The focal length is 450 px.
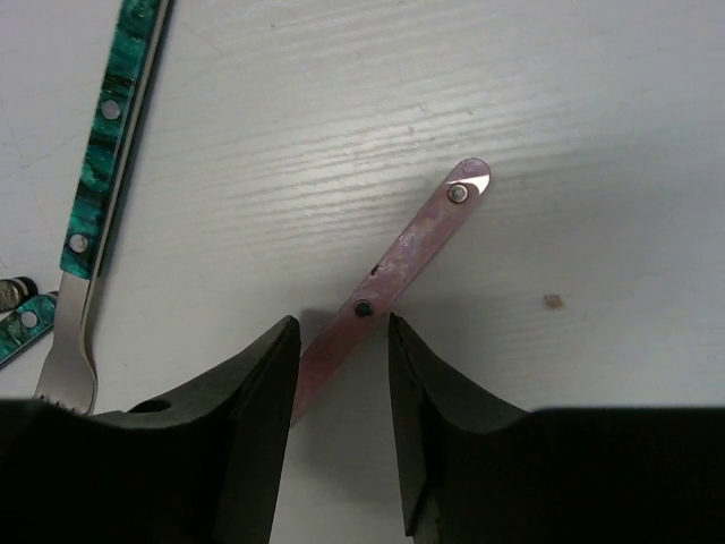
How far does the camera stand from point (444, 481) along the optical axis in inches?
2.38

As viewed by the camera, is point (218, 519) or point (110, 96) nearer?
point (218, 519)

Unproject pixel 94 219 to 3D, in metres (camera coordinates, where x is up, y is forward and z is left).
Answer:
(0.020, 0.148, 0.090)

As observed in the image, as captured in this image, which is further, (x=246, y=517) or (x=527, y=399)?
(x=527, y=399)

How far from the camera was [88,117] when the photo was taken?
0.15 m

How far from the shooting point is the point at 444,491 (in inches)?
2.45

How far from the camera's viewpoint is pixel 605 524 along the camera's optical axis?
0.096 ft

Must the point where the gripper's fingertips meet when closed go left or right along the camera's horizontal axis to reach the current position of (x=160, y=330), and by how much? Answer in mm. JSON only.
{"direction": "left", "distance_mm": 68}

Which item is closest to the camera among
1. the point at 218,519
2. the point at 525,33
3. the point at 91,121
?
the point at 218,519

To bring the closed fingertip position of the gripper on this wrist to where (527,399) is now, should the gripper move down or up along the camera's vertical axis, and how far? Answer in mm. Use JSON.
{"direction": "down", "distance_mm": 24}

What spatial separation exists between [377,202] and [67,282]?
11.4 cm

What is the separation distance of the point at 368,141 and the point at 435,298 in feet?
0.18

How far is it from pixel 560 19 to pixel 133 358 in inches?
7.15

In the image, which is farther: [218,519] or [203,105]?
[203,105]

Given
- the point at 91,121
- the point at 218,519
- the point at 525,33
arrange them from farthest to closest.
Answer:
the point at 91,121 > the point at 525,33 > the point at 218,519

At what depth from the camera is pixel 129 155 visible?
15.2 centimetres

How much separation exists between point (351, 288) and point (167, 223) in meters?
0.07

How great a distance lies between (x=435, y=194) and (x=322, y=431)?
0.09m

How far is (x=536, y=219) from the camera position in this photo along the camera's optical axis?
13.7 centimetres

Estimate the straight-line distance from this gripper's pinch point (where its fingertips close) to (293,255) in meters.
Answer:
0.03

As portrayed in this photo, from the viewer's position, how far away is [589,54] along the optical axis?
12.8 centimetres

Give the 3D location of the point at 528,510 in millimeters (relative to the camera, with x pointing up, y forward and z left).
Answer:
(-20, 38, -14)

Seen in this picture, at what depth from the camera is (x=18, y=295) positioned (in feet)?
0.53

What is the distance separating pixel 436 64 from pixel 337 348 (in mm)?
96

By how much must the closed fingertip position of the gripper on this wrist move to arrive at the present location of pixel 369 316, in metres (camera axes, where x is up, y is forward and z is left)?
(0.004, -0.001, -0.009)

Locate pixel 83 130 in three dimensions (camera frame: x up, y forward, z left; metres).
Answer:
(0.051, 0.153, 0.097)

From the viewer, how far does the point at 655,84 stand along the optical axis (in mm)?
127
